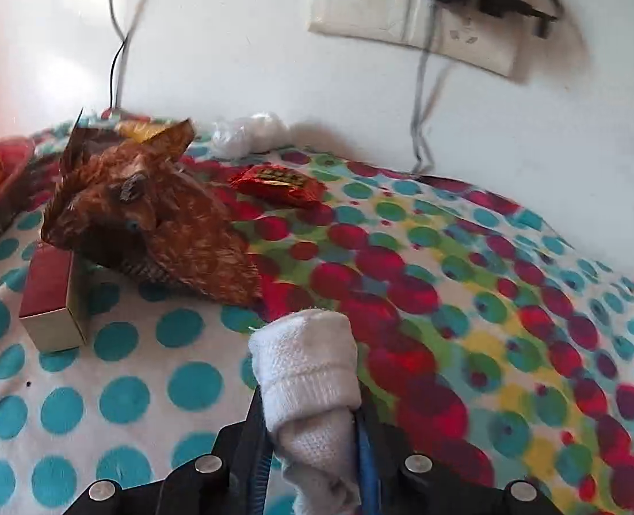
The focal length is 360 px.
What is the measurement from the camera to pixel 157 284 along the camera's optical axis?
0.181m

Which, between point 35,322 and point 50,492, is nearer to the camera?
point 50,492

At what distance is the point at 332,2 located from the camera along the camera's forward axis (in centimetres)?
23.7

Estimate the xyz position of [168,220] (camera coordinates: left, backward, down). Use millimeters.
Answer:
(66, -149, -18)

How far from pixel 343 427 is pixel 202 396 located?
0.234ft

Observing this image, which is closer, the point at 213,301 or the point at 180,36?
the point at 213,301

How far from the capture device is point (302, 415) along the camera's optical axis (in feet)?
0.292

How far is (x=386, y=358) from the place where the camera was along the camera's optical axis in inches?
6.18

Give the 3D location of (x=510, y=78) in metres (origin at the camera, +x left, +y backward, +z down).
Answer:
(-0.147, -0.220, -0.144)

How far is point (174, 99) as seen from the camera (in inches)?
14.41

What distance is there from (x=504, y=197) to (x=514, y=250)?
0.207 feet

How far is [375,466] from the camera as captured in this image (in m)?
0.069

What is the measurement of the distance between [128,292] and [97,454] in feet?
0.303

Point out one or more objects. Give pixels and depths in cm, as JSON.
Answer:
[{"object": "wall socket plate", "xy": [417, 25], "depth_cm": 22.3}, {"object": "rolled white sock", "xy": [309, 377], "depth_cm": 9.5}]

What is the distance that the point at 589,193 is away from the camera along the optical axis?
9.20 inches

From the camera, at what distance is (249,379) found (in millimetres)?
143

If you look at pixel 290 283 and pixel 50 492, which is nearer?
pixel 50 492

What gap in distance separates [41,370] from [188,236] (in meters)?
0.102
